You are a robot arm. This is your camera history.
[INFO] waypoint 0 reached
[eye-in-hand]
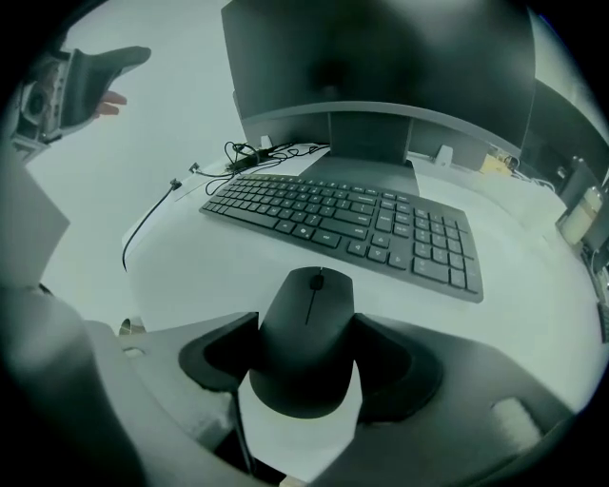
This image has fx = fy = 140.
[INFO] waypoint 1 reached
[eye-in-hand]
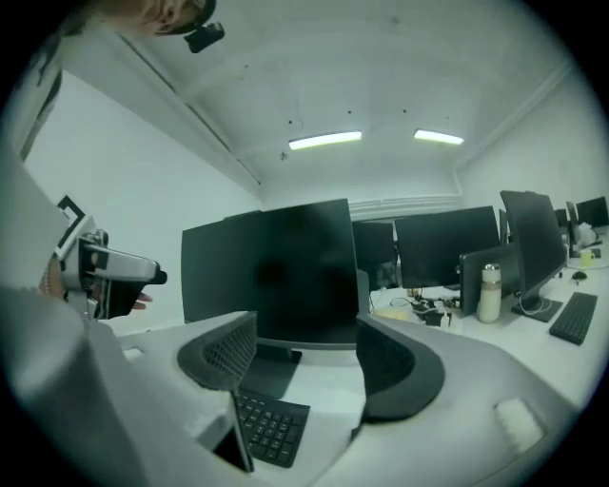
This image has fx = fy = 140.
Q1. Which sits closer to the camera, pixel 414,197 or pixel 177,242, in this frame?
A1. Pixel 177,242

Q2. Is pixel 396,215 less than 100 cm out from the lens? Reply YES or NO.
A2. NO

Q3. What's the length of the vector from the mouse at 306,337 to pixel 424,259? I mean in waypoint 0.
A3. 12.6 cm

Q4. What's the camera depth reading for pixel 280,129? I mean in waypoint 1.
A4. 226.9 cm

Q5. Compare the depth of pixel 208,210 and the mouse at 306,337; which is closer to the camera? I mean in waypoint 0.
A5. The mouse at 306,337

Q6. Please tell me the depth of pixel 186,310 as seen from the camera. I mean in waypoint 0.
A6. 12.3 cm

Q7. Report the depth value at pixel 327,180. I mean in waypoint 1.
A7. 324.3 cm

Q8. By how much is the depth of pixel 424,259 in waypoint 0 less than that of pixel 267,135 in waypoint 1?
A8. 225.6 cm

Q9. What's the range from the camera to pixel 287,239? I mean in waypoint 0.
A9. 15.9 cm

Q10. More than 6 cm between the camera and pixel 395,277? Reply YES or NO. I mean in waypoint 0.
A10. YES

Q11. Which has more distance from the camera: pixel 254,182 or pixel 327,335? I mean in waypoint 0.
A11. Pixel 254,182

